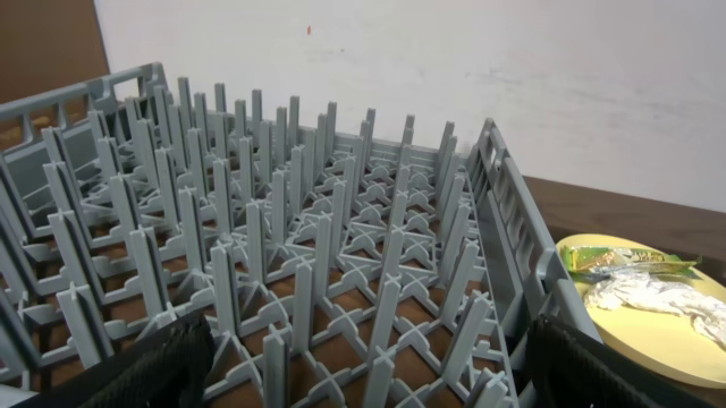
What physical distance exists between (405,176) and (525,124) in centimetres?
22.7

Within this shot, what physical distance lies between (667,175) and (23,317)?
0.77 m

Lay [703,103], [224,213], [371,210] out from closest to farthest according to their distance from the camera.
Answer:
[224,213], [371,210], [703,103]

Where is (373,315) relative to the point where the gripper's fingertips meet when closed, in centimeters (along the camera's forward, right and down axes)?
(20.1, 0.7, 5.5)

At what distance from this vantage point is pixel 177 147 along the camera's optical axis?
0.46m

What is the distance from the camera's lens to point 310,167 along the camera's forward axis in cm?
44.0

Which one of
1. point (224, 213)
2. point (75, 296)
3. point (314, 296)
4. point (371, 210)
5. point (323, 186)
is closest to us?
point (75, 296)

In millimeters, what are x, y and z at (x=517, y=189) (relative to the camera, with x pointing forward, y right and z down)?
(328, 136, -13)

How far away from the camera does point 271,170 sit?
0.46 metres

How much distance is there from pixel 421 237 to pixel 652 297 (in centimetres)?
22.7

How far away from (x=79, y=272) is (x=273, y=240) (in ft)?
0.48

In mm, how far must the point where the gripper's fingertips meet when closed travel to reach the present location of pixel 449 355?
175

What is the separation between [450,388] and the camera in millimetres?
254

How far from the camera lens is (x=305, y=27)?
1.779 feet

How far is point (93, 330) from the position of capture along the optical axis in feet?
0.65

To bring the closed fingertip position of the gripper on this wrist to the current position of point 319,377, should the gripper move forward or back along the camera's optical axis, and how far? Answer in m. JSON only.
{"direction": "forward", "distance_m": 0.148}

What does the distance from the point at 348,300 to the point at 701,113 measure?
56.6 cm

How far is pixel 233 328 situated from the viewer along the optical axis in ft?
0.84

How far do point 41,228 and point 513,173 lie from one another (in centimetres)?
43.7

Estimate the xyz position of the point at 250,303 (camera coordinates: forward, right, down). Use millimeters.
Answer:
(291, -92, 78)

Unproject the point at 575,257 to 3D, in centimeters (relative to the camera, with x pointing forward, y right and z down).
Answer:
(38.4, 22.0, 5.6)

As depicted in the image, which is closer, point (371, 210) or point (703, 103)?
point (371, 210)

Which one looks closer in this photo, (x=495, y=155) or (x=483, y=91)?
(x=495, y=155)

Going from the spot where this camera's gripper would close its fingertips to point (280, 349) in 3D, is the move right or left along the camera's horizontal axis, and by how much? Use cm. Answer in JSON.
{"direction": "left", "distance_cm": 4.0}

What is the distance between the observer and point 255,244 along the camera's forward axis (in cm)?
28.5

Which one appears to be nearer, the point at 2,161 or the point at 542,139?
the point at 2,161

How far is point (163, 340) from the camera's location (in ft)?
0.26
